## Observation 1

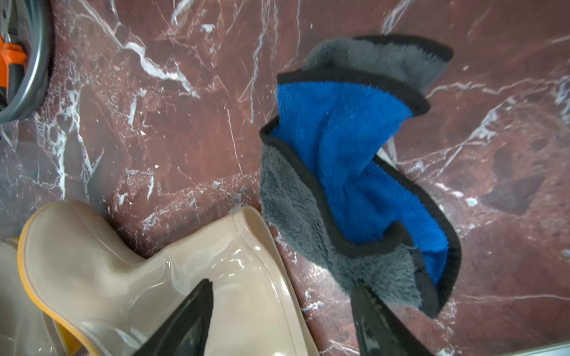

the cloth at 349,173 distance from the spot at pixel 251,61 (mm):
125
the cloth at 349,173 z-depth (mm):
139
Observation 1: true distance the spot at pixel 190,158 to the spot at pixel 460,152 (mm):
240
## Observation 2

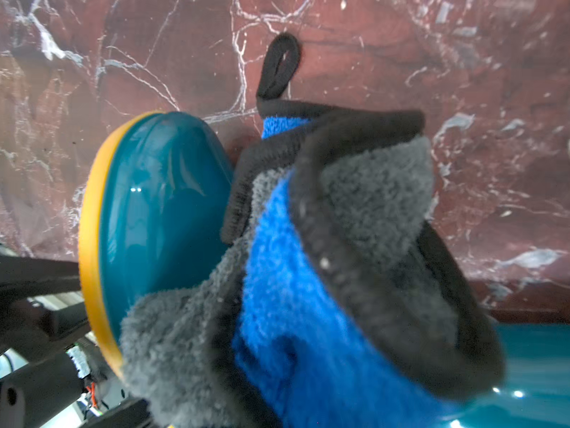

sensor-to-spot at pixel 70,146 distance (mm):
242
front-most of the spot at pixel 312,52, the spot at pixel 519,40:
spot at pixel 519,40
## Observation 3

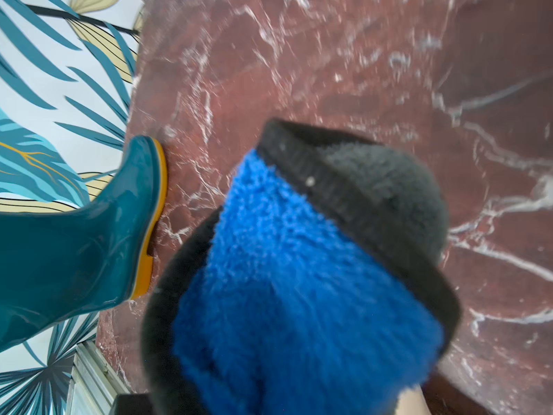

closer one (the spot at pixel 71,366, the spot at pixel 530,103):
spot at pixel 530,103
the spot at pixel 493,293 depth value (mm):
170
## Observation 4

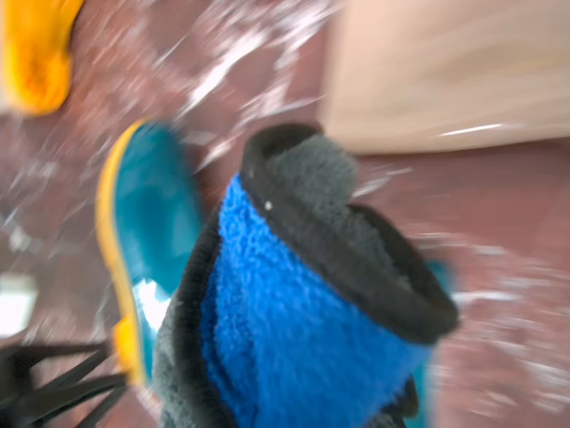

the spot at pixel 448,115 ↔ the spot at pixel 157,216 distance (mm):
244
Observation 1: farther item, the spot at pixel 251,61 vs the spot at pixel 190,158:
spot at pixel 190,158
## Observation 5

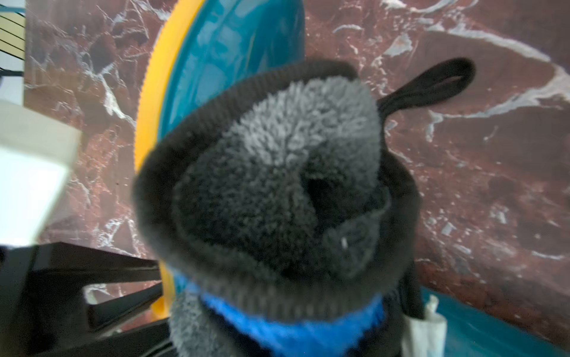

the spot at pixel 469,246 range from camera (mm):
110
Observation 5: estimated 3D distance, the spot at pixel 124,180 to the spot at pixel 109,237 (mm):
75
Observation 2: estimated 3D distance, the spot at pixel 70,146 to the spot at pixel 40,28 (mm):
103
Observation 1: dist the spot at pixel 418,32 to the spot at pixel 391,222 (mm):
122
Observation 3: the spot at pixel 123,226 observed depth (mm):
310
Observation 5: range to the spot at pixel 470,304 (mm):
112
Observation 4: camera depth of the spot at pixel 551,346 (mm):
211
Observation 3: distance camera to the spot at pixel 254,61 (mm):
274
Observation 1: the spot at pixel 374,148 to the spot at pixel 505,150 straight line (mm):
88
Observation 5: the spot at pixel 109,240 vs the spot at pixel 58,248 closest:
spot at pixel 58,248
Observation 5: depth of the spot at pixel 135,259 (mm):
126
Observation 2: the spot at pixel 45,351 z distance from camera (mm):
126
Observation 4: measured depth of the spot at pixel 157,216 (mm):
225
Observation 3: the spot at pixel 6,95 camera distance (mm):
326
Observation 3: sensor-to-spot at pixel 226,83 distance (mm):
295
